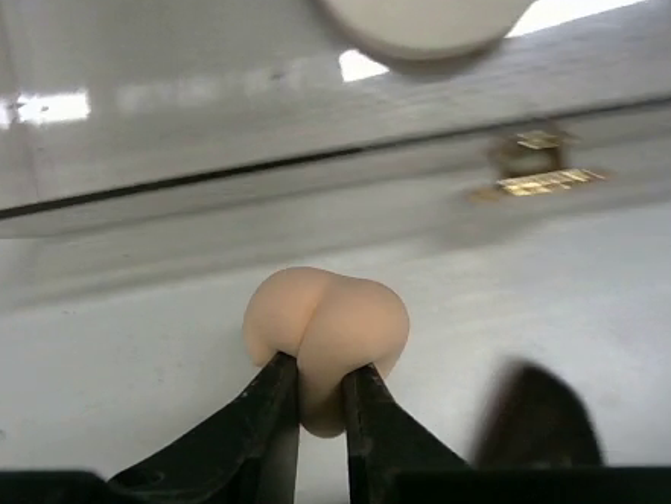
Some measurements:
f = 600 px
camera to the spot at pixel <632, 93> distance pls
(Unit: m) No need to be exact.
I'd estimate 0.21 m.
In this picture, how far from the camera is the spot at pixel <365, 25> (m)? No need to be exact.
I'd say 0.20 m.
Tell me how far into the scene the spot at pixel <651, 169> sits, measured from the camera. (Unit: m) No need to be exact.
It's roughly 0.21 m from the lens.
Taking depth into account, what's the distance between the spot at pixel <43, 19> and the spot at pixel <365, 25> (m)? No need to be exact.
I'd say 0.11 m.
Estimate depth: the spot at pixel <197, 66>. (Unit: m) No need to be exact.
Its depth is about 0.21 m.
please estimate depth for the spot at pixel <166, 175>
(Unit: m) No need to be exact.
It's about 0.21 m away.
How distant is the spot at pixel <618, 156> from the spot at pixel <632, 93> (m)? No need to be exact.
The distance is about 0.02 m.
